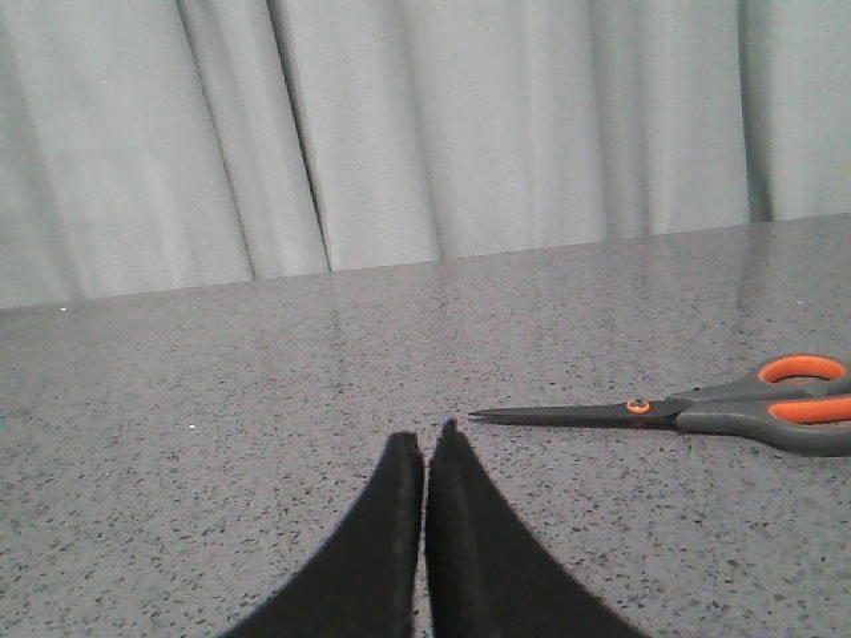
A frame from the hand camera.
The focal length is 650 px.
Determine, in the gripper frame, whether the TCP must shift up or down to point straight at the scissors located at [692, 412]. down
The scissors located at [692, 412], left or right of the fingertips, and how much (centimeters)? right by 12.3
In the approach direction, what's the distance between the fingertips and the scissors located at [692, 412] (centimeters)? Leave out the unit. 16.3
